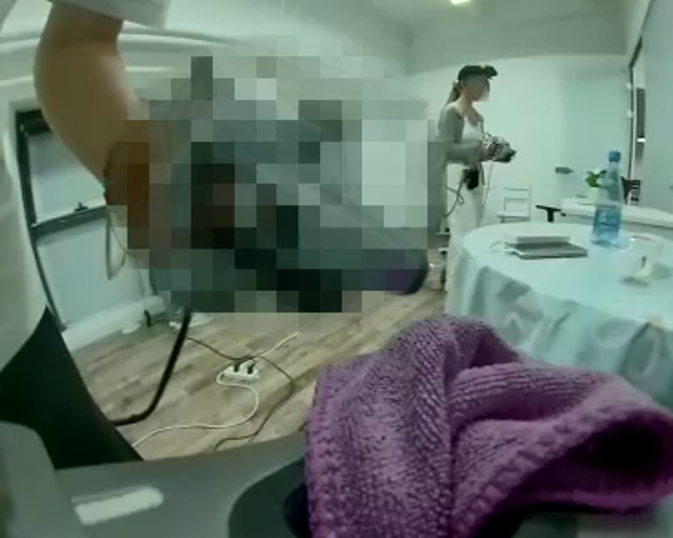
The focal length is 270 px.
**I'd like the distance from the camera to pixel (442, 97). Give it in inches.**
about 132.8 in

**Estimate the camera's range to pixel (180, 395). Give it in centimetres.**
about 131.6 cm

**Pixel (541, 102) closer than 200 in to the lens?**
yes

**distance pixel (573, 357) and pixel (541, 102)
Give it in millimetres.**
about 3734 mm

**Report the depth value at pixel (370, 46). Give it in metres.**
about 3.110 m

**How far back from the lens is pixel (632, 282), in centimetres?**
about 26.2 cm

